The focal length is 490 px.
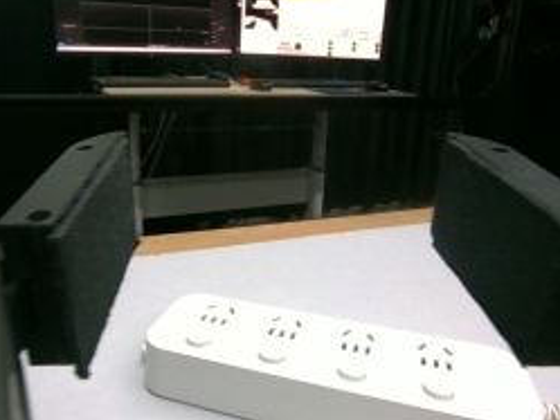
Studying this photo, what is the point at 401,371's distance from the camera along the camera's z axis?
262mm

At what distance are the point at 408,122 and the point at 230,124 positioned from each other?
3.372 feet

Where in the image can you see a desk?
(246, 93)

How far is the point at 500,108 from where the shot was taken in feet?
4.709

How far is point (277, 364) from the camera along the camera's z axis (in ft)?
0.853

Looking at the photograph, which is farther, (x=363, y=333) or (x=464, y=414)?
(x=363, y=333)

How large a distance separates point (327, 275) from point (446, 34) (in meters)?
2.468

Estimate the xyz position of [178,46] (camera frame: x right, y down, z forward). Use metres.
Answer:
(-0.358, -0.580, 1.681)

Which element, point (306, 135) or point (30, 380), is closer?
point (30, 380)

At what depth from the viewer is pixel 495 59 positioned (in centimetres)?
145.2

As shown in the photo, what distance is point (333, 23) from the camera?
74.28 inches

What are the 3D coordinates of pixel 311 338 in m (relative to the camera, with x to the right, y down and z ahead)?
(0.018, 0.074, 0.286)

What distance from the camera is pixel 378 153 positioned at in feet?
8.855

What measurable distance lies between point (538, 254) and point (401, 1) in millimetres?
2618

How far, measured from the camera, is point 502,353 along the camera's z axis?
0.932ft

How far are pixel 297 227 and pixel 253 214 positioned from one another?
5.885 ft

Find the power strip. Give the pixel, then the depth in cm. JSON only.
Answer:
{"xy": [342, 369], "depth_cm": 25.7}

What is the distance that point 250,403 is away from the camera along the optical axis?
25.7cm

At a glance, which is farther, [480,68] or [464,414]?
[480,68]
